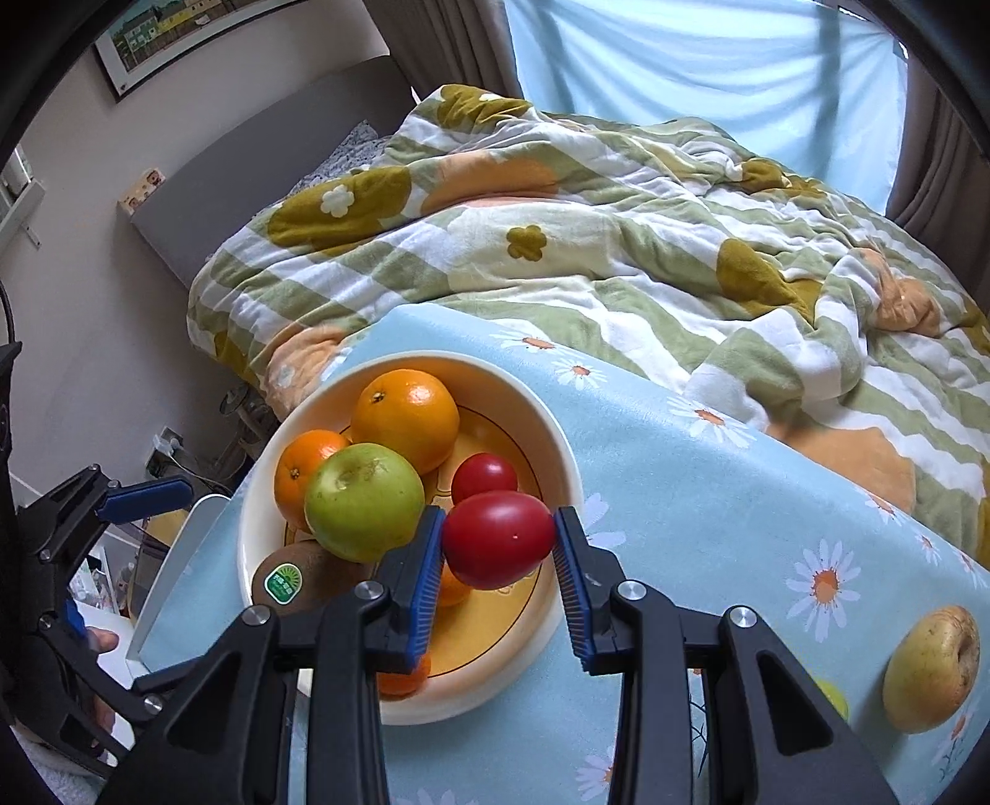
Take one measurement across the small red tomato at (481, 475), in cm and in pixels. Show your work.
Actual size ~ 3.0 cm
Edge pixels: (451, 482), (514, 468)
Size in pixels = sqrt((514 - 451)**2 + (482 - 468)**2) = 65 px
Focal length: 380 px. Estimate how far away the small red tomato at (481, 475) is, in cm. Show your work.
Distance from the camera = focal length * actual size / size in pixels = 380 * 3.0 / 65 = 17.5 cm
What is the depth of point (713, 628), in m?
0.064
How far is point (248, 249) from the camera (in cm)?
64.9
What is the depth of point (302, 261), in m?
0.667
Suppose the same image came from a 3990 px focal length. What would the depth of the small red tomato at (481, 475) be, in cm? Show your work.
Distance from the camera = focal length * actual size / size in pixels = 3990 * 3.0 / 65 = 184.2 cm
